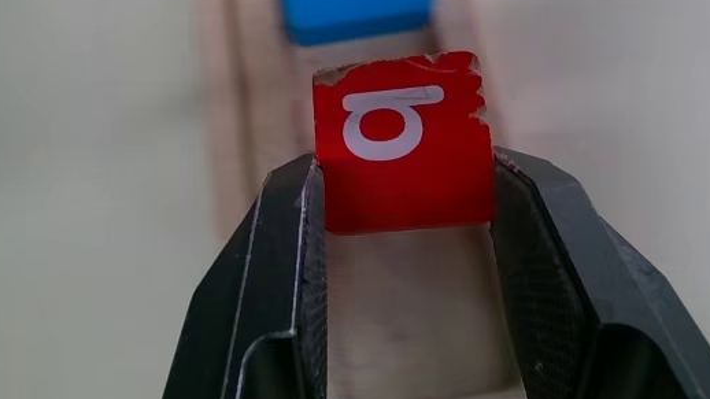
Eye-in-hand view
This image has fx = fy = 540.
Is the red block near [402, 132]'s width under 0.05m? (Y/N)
Y.
